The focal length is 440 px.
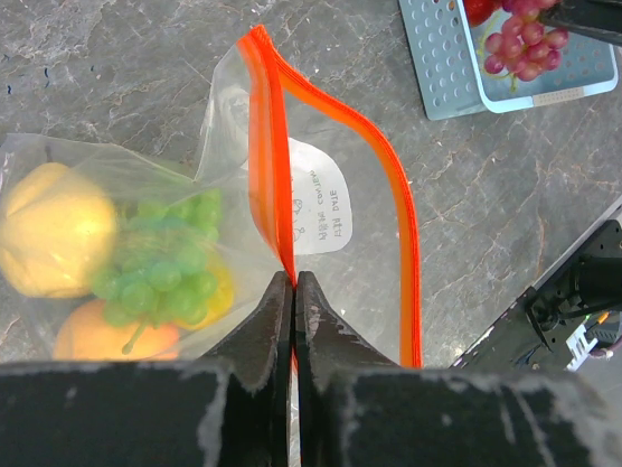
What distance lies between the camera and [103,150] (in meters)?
0.325

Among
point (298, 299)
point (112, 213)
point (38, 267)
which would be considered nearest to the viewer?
point (298, 299)

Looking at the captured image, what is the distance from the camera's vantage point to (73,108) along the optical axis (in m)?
0.317

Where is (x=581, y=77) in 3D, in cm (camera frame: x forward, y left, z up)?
(49.3, -30.7, 17.7)

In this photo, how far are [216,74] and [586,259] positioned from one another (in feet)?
1.568

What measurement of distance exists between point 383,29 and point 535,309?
357mm

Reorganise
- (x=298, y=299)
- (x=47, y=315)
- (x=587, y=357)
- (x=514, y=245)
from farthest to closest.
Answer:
(x=587, y=357)
(x=514, y=245)
(x=47, y=315)
(x=298, y=299)

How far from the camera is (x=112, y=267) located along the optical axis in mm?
262

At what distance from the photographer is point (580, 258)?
542mm

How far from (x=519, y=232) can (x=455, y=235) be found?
9.8cm

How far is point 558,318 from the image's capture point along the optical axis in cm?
52.4

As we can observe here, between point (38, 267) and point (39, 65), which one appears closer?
point (38, 267)

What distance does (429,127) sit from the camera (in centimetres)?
46.0

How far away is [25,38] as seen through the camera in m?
0.305

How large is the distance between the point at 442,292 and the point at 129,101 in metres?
0.349

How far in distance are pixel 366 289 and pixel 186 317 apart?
0.200 meters

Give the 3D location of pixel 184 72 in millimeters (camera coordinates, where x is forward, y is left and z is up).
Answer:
(352, 105, 133)

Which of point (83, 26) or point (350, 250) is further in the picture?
point (350, 250)

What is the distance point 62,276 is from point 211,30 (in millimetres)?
234

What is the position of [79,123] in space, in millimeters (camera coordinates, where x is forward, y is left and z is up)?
(319, 173, 82)

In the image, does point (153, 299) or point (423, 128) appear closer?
point (153, 299)

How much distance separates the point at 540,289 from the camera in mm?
521

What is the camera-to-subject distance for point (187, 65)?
354mm
